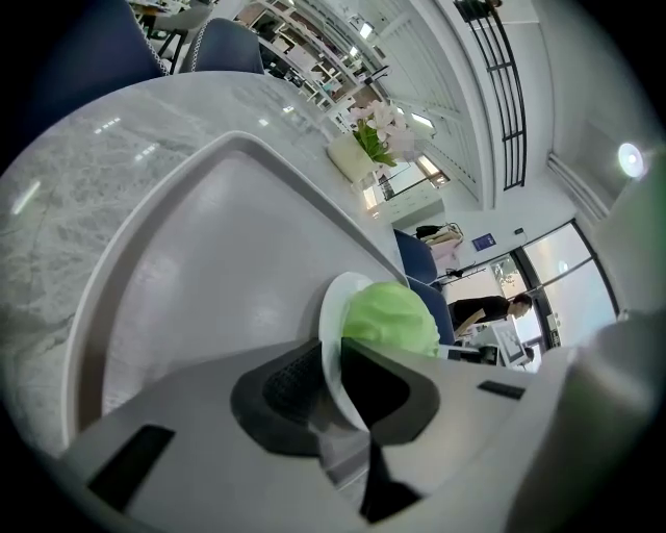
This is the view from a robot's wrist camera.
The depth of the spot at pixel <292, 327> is 11.0 cm.
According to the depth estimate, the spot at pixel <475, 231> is 242.4 cm from the camera.
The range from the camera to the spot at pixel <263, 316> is 9.6 cm.
